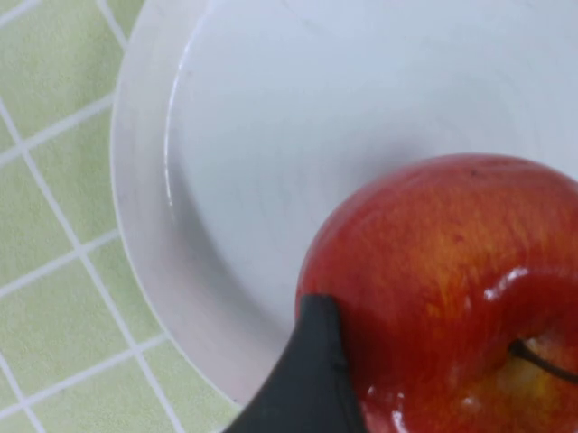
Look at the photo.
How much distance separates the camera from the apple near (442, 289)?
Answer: Around 9.4 cm.
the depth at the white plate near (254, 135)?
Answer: Somewhere near 18.4 cm.
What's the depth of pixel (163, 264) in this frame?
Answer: Depth: 18.1 cm.
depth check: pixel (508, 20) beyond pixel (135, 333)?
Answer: no
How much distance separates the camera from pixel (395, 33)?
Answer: 17.5 cm, roughly.
